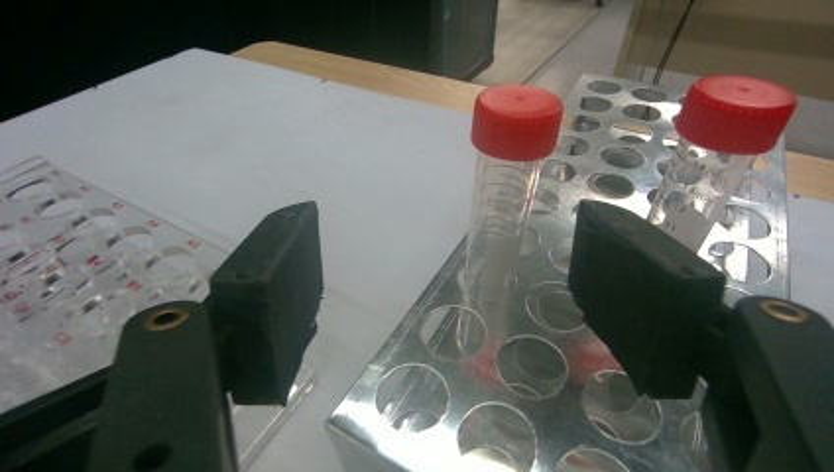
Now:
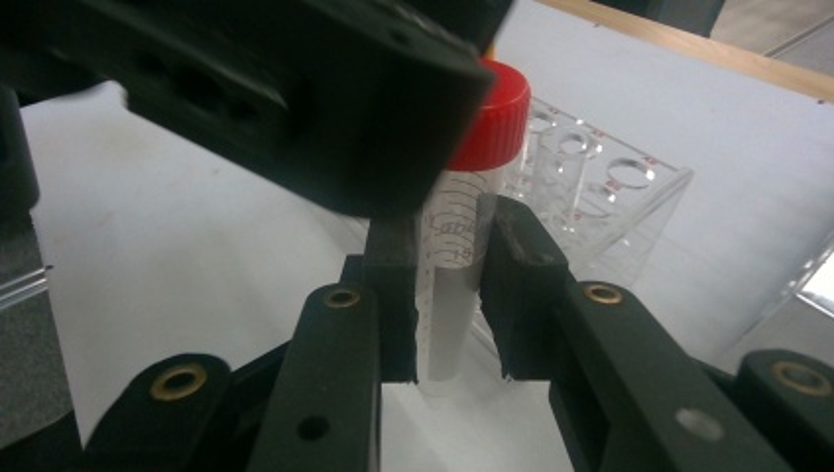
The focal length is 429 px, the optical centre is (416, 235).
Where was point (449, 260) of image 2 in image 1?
moved
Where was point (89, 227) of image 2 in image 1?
out of view
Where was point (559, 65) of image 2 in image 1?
[279, 131]
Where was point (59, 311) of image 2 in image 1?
out of view
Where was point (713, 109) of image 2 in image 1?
[422, 149]
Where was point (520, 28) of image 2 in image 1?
[245, 96]
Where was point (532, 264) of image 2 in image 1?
on the gripper
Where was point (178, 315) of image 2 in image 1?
out of view
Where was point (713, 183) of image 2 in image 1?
[414, 230]
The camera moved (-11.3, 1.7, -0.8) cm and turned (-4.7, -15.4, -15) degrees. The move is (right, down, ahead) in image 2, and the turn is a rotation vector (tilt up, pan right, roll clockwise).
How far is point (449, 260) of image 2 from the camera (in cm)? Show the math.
Same point in image 1: it moved, so can't triangulate
Depth ≈ 8.3 cm
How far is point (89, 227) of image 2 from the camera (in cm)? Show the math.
Same point in image 1: out of view, so can't triangulate
Depth ≈ 25.3 cm
